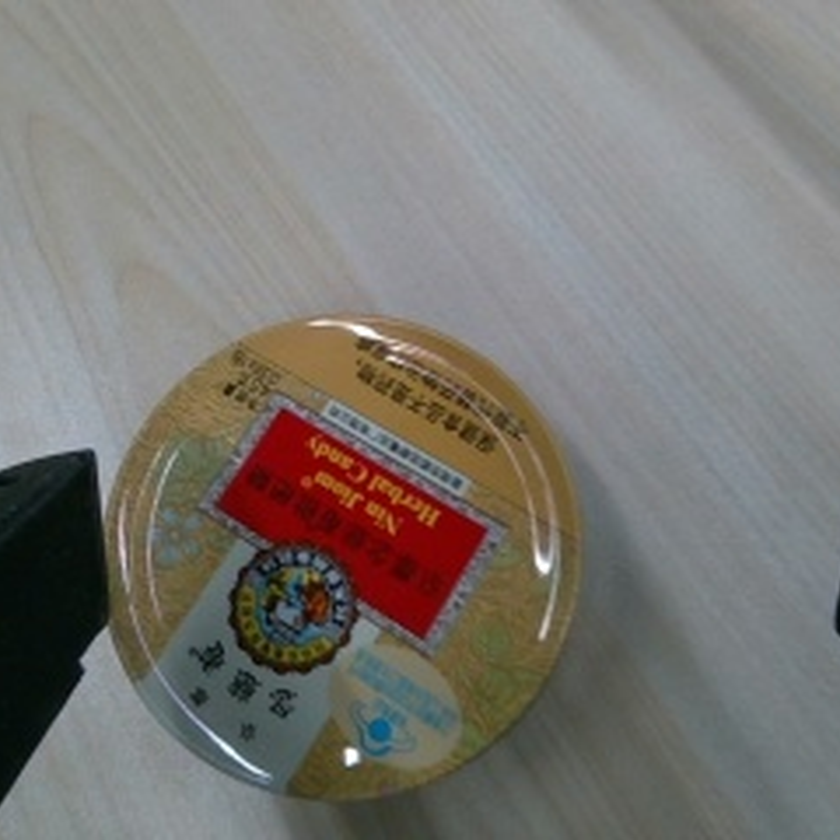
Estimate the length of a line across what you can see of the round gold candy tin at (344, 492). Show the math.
Physical size ~ 6.8 cm
Opposite edges: (344, 320), (344, 796)
Apparent size = 796 - 320 = 476 px
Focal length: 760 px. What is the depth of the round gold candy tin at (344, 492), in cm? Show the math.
Distance from the camera = focal length * physical size / apparent size = 760 * 6.8 / 476 = 10.9 cm
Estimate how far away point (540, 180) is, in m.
0.150
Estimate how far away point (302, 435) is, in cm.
11.4
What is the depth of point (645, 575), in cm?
12.8
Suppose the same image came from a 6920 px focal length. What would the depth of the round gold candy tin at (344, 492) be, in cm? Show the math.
Distance from the camera = focal length * physical size / apparent size = 6920 * 6.8 / 476 = 98.9 cm
